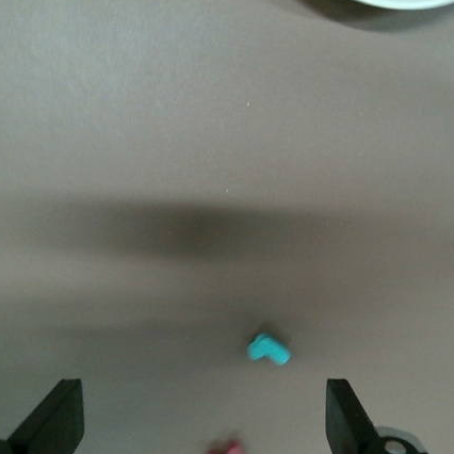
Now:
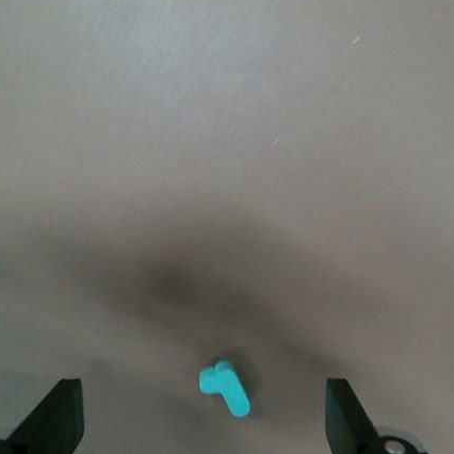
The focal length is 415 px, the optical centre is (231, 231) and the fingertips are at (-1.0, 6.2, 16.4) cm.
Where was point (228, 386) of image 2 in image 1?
[271, 348]
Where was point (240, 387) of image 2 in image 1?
[281, 346]
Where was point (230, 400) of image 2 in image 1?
[276, 356]
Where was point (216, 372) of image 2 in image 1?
[260, 343]
